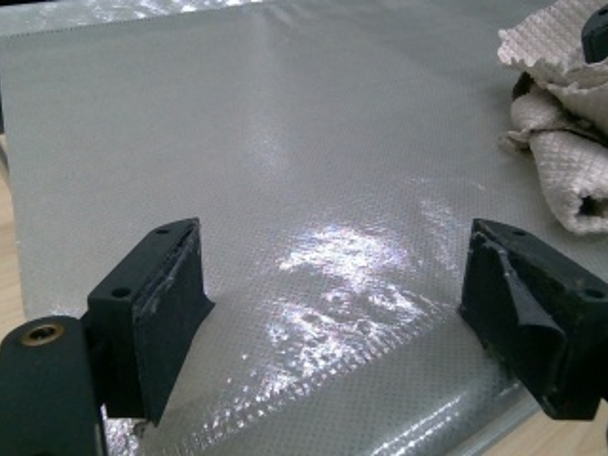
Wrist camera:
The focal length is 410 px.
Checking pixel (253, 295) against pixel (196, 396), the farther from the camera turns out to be pixel (253, 295).
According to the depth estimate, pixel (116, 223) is 165 mm from the camera.
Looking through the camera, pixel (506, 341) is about 92 mm away.
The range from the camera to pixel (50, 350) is 61 mm.
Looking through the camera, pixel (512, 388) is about 99 mm away.
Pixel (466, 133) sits 231 mm from the camera.
